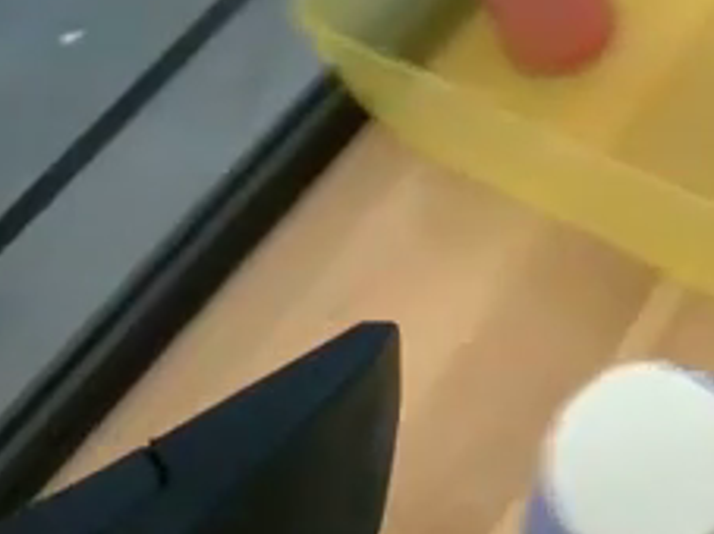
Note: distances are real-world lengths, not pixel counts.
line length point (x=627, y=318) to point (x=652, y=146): 0.07 meters.
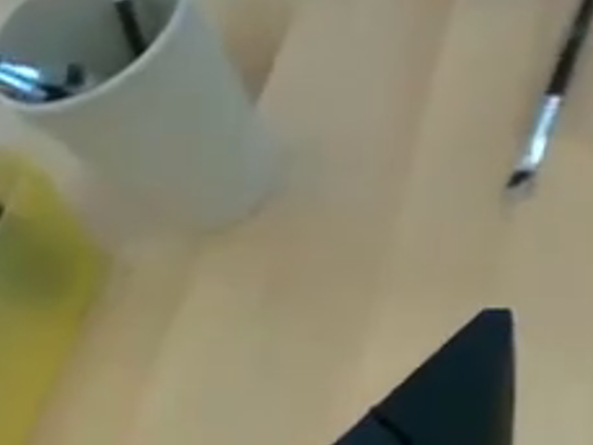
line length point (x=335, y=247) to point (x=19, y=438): 0.15 meters.
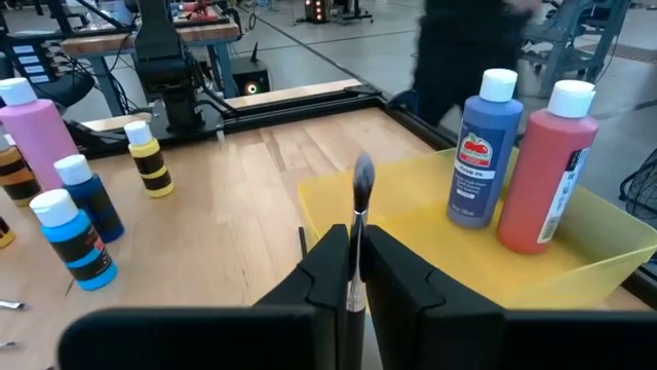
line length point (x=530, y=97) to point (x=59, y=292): 3.41 meters.
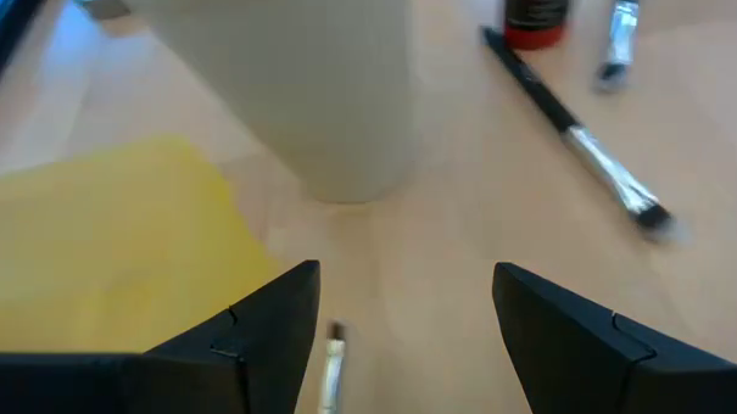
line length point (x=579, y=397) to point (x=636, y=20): 0.20 meters.
